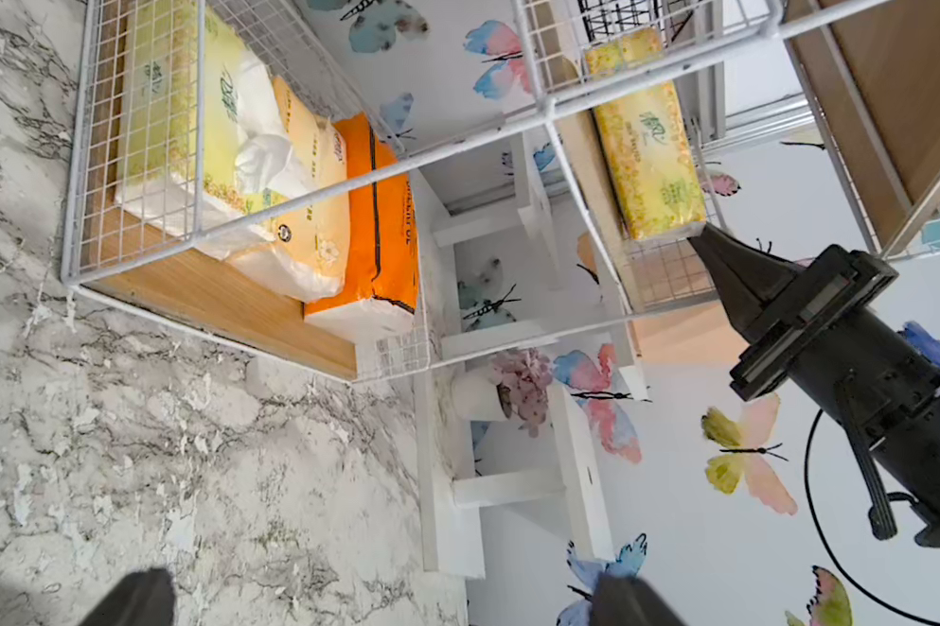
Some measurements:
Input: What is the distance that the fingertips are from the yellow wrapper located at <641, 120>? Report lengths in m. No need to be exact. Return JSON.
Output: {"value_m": 0.37}
